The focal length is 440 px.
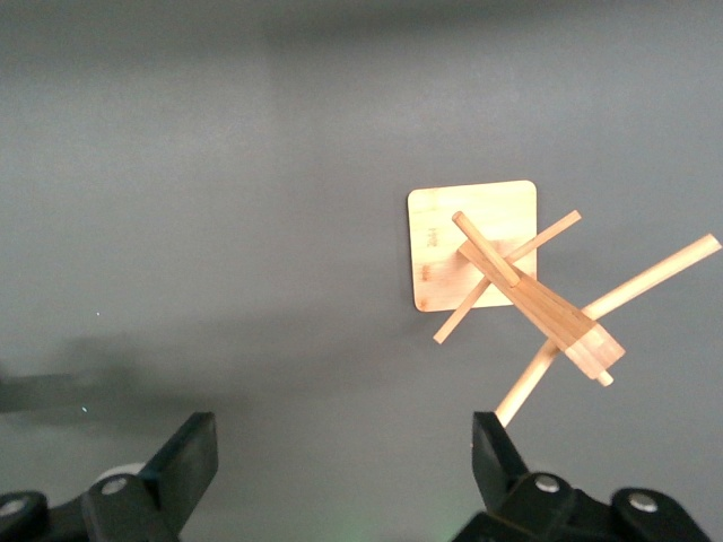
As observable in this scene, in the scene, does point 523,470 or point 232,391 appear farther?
point 232,391

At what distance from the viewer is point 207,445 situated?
0.145 m

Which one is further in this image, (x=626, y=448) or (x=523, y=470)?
(x=626, y=448)

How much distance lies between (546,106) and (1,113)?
0.681 m

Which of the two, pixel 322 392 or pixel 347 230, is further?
pixel 322 392

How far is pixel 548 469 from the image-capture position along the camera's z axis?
25.09 inches

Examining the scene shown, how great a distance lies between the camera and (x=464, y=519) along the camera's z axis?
25.94 inches

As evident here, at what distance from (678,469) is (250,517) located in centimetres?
64.1

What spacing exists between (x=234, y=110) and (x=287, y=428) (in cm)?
44.1

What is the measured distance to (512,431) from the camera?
62.6 centimetres

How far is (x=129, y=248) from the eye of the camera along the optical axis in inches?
22.87

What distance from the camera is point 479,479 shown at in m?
0.138

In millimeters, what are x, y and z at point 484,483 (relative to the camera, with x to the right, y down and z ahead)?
(36, 64, 132)

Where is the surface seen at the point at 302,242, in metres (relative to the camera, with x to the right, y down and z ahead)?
(-0.082, -0.040, 0.574)

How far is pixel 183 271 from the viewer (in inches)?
23.07

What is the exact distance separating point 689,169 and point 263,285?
565 mm

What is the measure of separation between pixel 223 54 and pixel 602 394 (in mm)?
674

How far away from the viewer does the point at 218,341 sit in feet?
1.988

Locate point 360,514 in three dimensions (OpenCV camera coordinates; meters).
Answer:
(-0.006, 0.368, 0.661)

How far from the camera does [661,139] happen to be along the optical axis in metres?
0.537

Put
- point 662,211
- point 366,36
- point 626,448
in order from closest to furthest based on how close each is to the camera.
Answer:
point 366,36, point 662,211, point 626,448

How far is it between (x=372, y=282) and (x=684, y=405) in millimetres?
476

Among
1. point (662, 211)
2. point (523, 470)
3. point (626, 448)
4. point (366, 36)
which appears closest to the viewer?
point (523, 470)
